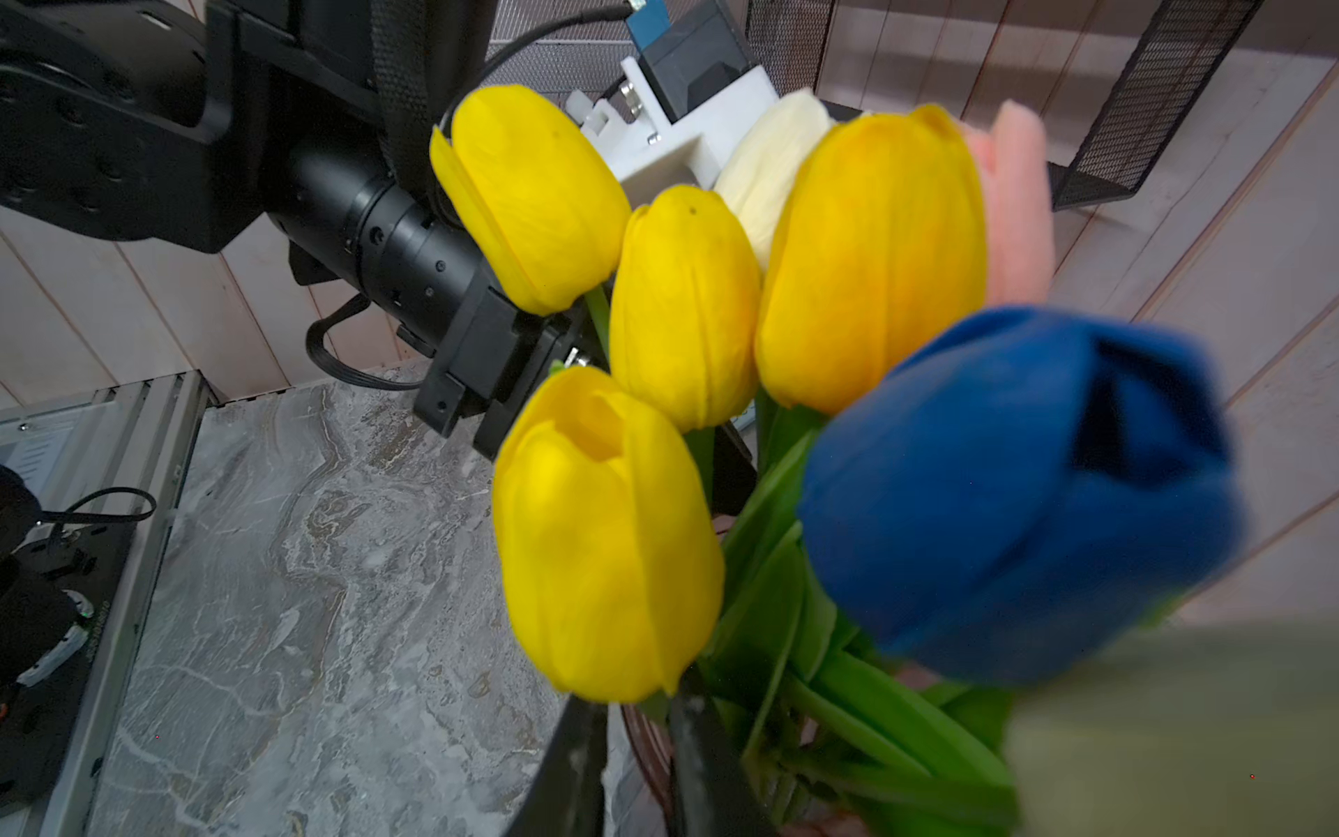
Q1. Roughly how far is the yellow tulip at (876, 271) from the yellow flower at (532, 187) in the actual scene? Roughly is fine.
A1. 7 centimeters

Q2. Tell me how wide the yellow flower at (532, 187) is. Roughly is fine.
A2. 3 centimeters

Q3. Which is nearer to the camera, would you say: the yellow tulip at (876, 271) or the yellow flower at (532, 187)?
A3. the yellow tulip

